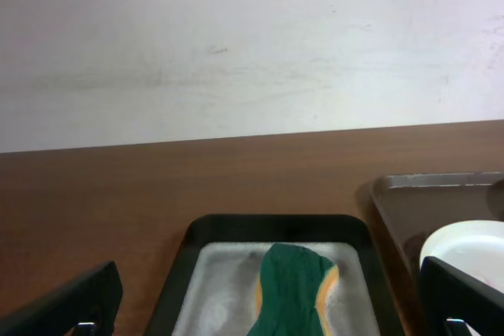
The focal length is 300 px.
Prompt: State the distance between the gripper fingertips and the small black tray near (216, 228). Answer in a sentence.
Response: The small black tray near (216, 228) is located 25.6 centimeters from the end effector's fingertips.

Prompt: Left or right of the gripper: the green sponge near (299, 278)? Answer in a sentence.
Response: Relative to the gripper, the green sponge near (299, 278) is on the right.

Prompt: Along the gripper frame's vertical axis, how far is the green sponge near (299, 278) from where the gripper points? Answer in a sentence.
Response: The TCP, moving up or down in the gripper's own frame to center on the green sponge near (299, 278), needs to go 13.2 centimeters down.

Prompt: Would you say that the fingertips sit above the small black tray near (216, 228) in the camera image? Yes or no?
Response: No.

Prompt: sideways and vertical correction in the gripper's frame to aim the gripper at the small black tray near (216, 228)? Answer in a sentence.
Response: The alignment correction needed for the small black tray near (216, 228) in the tool frame is 6.3 centimeters to the left and 13.8 centimeters down.

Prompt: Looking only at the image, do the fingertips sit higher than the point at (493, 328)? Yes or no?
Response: Yes.

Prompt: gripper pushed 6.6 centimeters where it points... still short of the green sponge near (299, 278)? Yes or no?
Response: yes

